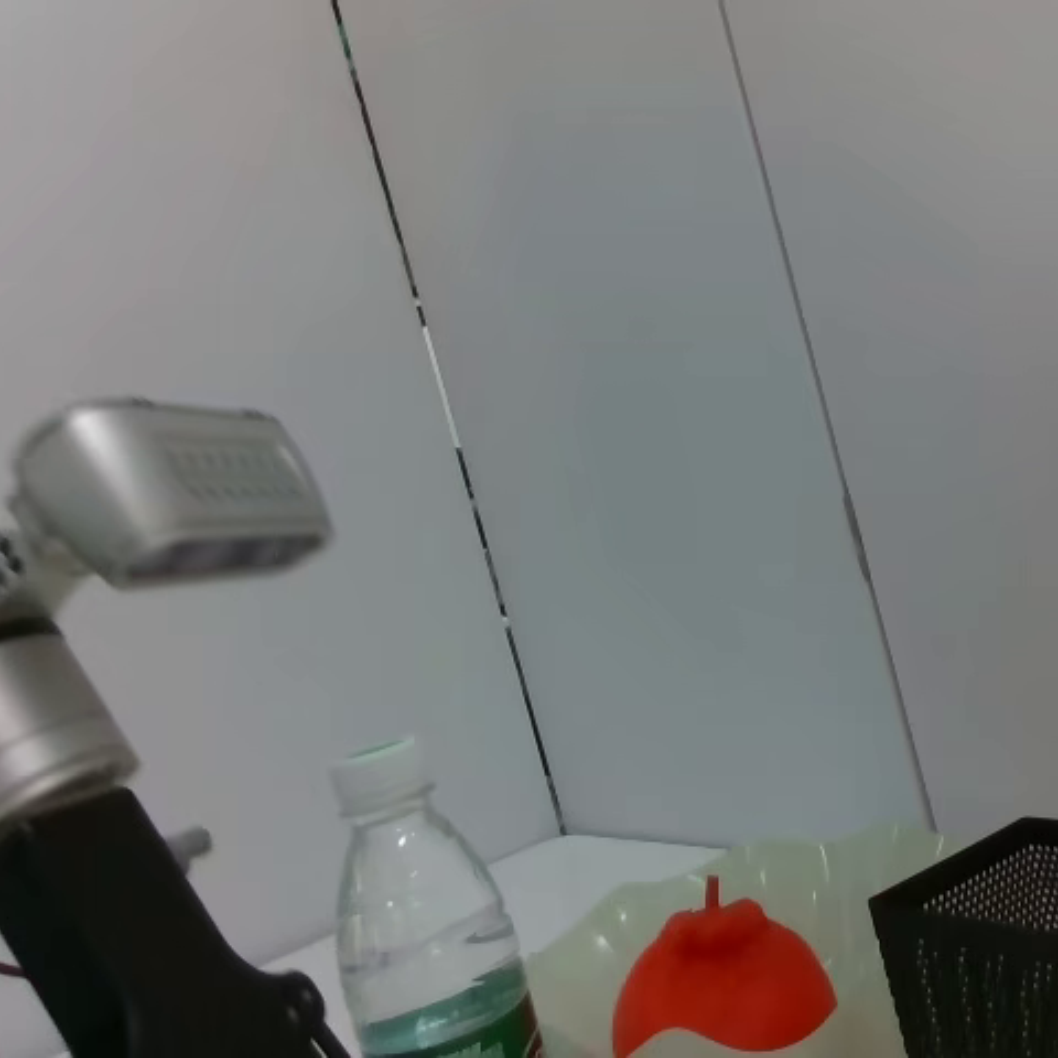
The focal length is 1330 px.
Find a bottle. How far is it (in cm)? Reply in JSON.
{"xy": [428, 953], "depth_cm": 44.3}
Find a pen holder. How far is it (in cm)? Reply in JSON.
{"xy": [1028, 948], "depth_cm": 33.7}
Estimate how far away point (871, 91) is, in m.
0.644
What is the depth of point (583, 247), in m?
0.849
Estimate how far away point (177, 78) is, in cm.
93.6
